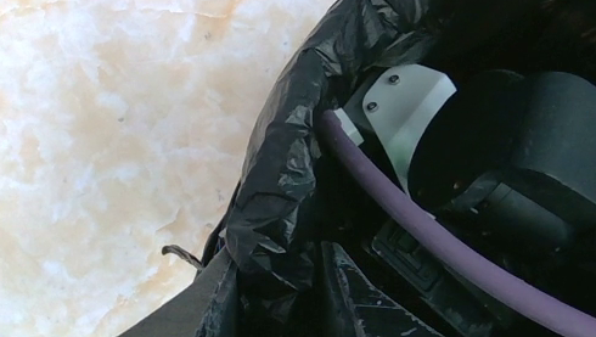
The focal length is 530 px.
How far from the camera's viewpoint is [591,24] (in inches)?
10.33

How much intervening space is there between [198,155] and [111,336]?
0.15 m

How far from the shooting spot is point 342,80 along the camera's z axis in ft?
0.45

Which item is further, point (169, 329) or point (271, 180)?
point (271, 180)

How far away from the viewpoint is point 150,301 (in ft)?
1.30

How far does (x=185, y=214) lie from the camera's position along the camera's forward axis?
41.3 centimetres

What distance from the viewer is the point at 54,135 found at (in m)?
0.40

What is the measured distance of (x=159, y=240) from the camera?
1.327 feet

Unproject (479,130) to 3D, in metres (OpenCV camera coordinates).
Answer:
(0.060, -0.012, 0.175)

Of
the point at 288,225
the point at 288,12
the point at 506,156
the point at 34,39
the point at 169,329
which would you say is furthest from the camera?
the point at 288,12

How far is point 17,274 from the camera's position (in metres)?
0.38

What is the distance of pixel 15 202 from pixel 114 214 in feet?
0.24

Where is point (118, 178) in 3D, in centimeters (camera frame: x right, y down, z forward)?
(-14.0, 0.8, 40.6)

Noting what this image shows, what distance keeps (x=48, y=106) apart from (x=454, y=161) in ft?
1.10

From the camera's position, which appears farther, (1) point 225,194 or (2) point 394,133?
(1) point 225,194

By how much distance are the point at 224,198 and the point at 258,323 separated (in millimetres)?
306

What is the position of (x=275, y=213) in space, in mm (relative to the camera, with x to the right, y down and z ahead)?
(-5, 10, 120)

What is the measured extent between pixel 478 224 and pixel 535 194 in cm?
2.2

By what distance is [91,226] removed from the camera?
39.5 centimetres

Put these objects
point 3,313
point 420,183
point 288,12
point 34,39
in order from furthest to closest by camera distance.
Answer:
point 288,12
point 34,39
point 3,313
point 420,183

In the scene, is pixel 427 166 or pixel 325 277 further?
pixel 427 166

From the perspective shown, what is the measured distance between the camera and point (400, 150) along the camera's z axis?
0.20 meters

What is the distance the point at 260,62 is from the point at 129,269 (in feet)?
0.66
